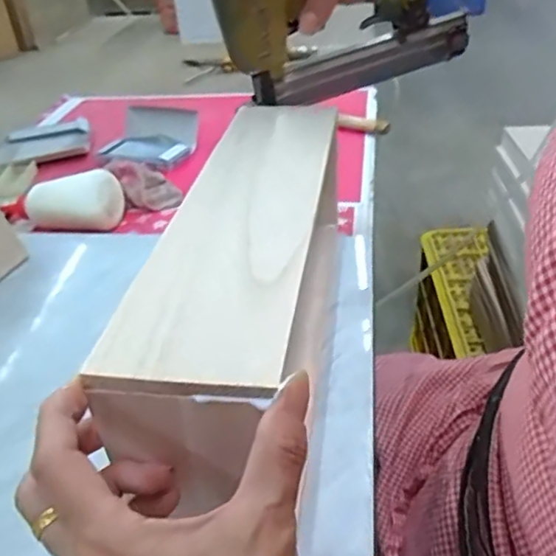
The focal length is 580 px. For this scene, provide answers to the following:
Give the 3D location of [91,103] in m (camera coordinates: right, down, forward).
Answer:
(-0.323, -0.301, 0.993)

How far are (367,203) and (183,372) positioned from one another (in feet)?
1.402

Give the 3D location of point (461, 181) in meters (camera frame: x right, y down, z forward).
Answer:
(0.713, -0.378, 2.240)

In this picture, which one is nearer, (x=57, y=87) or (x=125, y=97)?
(x=125, y=97)

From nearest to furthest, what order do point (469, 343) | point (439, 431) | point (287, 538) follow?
point (287, 538)
point (439, 431)
point (469, 343)

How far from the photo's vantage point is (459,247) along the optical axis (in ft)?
4.125

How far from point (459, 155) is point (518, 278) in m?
1.663

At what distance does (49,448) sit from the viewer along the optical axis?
0.741ft

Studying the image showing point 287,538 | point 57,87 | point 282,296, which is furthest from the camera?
point 57,87

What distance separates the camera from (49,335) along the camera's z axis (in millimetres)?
468

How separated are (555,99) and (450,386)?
234.4 centimetres

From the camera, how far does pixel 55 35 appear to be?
151.3 centimetres

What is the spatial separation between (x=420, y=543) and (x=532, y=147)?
64.9 cm

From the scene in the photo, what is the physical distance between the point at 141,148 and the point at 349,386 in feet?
1.793

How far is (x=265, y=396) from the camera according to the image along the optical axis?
0.775 feet

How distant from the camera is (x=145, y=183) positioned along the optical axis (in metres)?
0.685

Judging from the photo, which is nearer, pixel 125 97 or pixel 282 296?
pixel 282 296

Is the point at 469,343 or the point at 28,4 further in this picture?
the point at 28,4

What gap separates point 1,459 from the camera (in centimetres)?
36.8

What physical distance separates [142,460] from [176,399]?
47mm

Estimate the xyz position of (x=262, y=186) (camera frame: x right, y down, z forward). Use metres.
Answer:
(-0.010, -0.064, 0.399)

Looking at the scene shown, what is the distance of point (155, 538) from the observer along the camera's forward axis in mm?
212

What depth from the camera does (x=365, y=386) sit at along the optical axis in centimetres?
39.9
